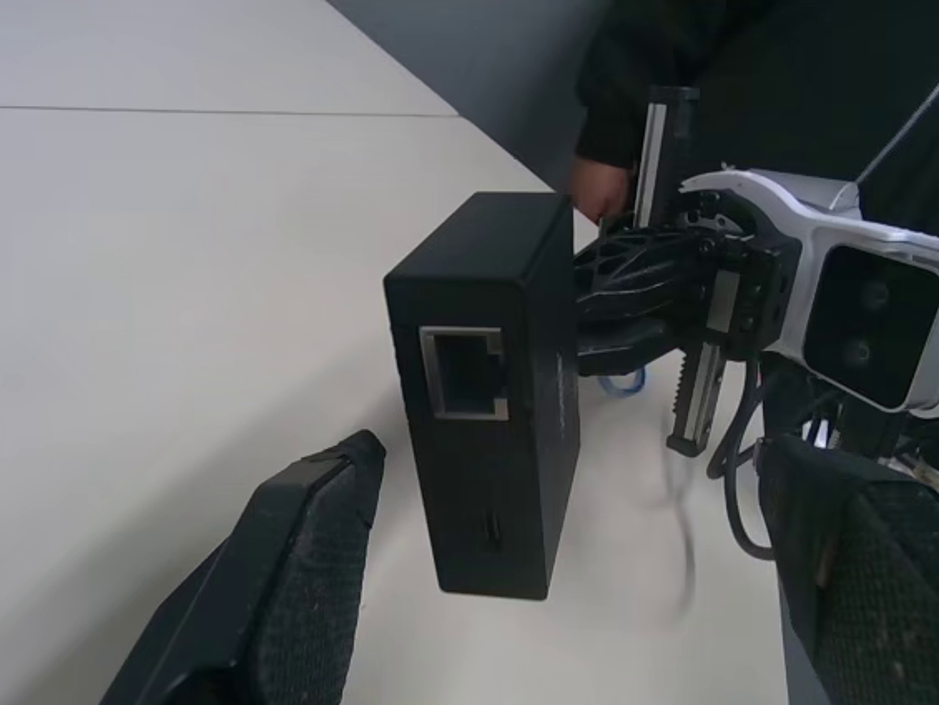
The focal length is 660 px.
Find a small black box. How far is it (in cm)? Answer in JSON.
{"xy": [482, 315], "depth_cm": 9.5}
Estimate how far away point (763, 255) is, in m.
0.18
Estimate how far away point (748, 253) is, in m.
0.18
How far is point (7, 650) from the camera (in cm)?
14.4
